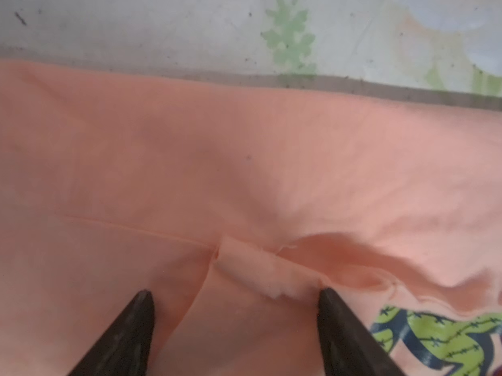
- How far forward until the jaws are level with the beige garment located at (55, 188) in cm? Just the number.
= 1.9
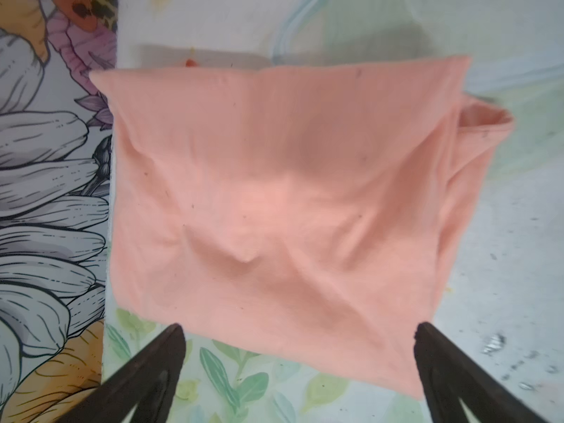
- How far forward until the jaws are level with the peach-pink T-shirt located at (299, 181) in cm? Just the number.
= 10.4
